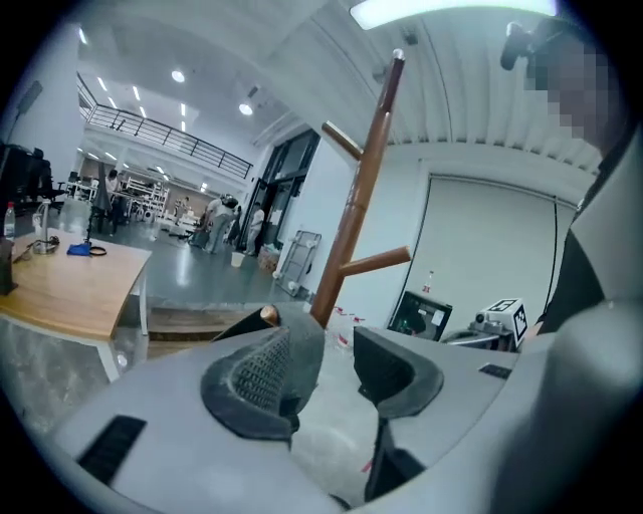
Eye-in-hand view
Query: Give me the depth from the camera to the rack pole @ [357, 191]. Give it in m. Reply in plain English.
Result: The rack pole @ [357, 191] sits about 0.20 meters away.
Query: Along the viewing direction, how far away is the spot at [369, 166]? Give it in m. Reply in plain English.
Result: Approximately 0.20 meters.
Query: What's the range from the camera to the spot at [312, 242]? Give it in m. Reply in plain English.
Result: 2.50 meters from the camera.
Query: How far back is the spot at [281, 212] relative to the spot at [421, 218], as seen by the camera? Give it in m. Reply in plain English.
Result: 2.28 meters, approximately.
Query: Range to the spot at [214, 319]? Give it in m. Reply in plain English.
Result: It's about 1.25 meters away.
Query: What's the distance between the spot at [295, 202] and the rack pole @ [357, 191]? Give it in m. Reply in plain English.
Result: Somewhere around 3.81 meters.
